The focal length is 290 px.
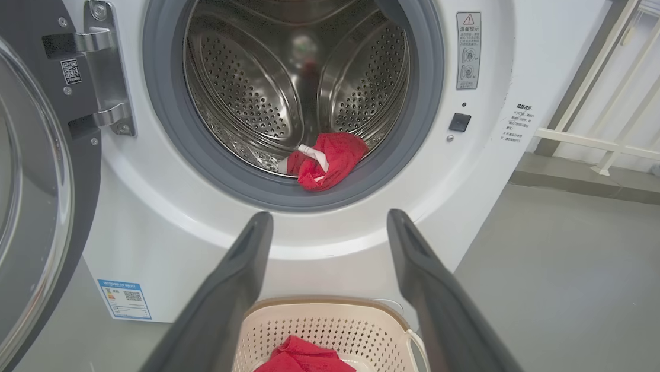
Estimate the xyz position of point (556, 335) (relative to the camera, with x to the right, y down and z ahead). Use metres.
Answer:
(0.574, 0.378, 0.693)

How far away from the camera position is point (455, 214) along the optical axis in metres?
0.43

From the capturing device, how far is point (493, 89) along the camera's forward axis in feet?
1.13

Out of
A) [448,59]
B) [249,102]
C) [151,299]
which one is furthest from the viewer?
[249,102]

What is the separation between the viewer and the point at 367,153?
43.5 cm

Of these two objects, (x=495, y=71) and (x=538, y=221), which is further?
(x=538, y=221)

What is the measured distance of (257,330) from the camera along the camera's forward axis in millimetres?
489

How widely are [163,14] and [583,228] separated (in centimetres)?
155.3

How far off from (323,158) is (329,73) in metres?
0.33

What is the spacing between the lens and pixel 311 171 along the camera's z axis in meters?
0.45

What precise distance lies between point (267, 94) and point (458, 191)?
512mm

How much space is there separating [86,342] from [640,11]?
229.6 centimetres

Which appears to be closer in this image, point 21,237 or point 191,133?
point 21,237

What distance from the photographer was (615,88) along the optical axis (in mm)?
1432

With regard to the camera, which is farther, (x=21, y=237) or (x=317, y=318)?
(x=317, y=318)

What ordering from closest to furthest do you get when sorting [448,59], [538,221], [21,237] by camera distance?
[21,237]
[448,59]
[538,221]

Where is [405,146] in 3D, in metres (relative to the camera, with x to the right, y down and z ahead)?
(0.102, -0.052, 0.386)

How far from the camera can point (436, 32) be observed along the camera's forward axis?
312mm

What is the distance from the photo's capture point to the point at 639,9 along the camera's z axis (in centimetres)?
122.7

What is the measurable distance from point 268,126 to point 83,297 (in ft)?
1.83

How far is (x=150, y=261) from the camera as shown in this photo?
446 mm

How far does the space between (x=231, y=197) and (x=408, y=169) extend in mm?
257

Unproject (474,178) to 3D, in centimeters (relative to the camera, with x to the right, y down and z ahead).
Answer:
(20.1, -0.9, 39.7)
